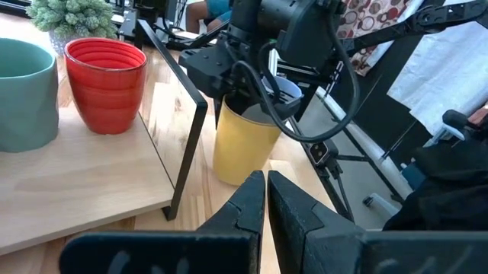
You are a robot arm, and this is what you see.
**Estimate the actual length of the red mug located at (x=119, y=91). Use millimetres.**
122 millimetres

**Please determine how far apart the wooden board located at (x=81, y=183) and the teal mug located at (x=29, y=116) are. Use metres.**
0.085 metres

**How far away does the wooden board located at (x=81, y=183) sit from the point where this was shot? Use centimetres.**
26.9 centimetres

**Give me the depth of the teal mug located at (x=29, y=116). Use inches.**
9.9 inches

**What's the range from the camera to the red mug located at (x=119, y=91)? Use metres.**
0.287 metres

